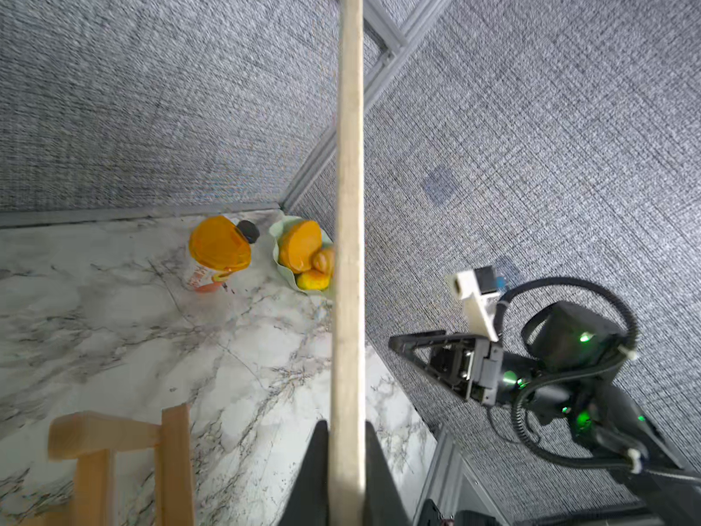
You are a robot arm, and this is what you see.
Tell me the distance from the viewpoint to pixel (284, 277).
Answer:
About 66.3 centimetres.
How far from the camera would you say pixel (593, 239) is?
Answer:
About 57.6 centimetres.
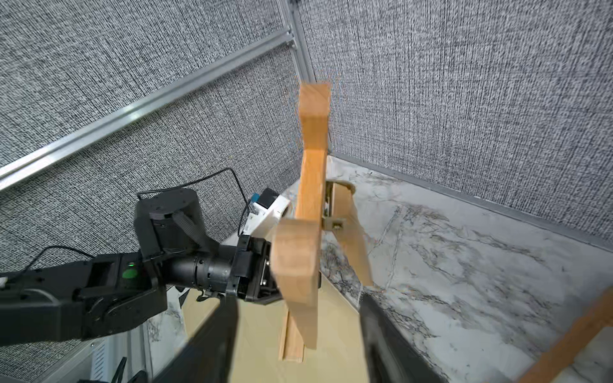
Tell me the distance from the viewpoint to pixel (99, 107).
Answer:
About 46.1 centimetres.
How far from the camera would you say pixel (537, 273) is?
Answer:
About 35.7 centimetres.
